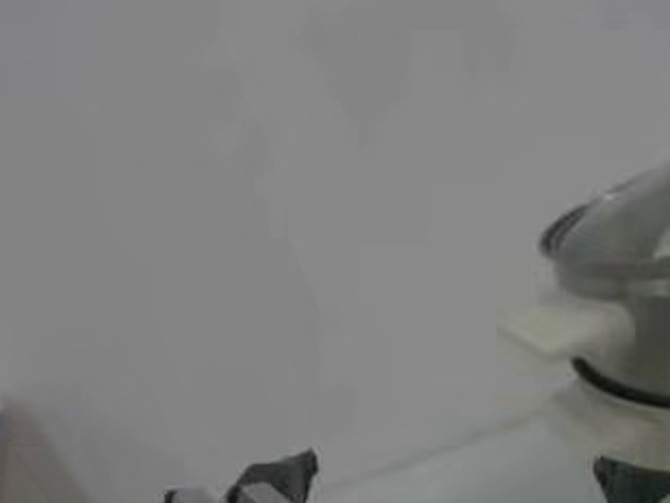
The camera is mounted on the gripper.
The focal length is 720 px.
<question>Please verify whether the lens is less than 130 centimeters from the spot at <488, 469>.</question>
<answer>Yes.</answer>
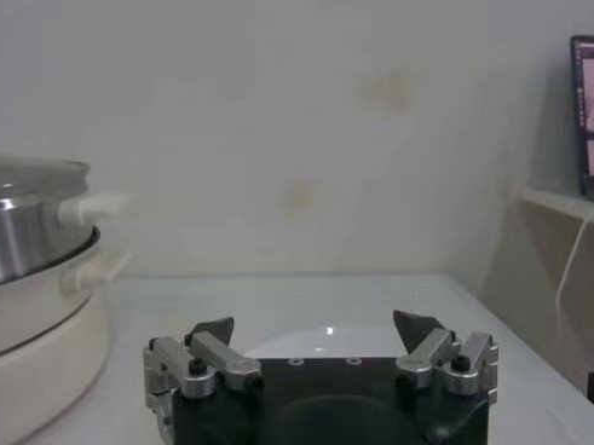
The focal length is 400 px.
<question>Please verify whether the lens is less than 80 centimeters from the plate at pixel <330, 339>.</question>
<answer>Yes.</answer>
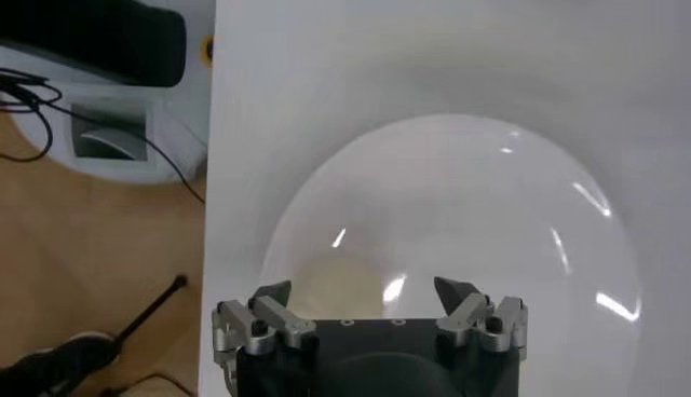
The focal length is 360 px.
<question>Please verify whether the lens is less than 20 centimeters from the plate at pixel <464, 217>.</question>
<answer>No.</answer>
